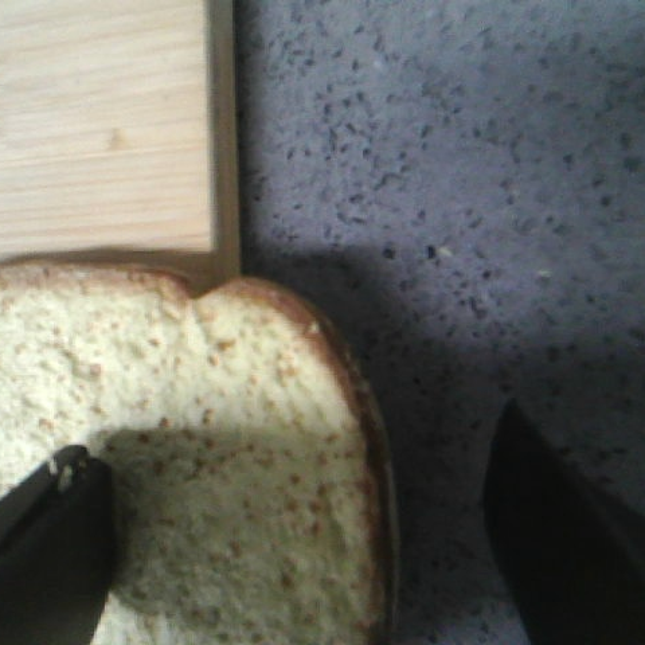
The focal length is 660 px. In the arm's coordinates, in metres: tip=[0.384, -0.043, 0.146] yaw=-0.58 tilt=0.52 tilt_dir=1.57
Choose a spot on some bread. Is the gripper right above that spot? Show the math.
Bread: at (227, 413)
Going straight down, the gripper lands at: (296, 488)
Gap right in the image: about -0.012 m
Gap up in the image: about 0.013 m
Image right, in the arm's axes = (cos(yaw), sin(yaw)) = (cos(-0.58), sin(-0.58)) = (0.836, -0.548)
Image up, in the arm's axes = (-sin(yaw), cos(yaw)) = (0.548, 0.836)
Move = gap right * image right + gap up * image up = -0.012 * (0.836, -0.548) + 0.013 * (0.548, 0.836) = (-0.003, 0.017) m
Goal = tip + move = (0.384, -0.043) + (-0.003, 0.017) = (0.381, -0.026) m
Length of the move = sqrt((-0.003)^2 + 0.017^2) = 0.017 m
Lined up (within 0.02 m)? 0.017 < 0.02, so yes
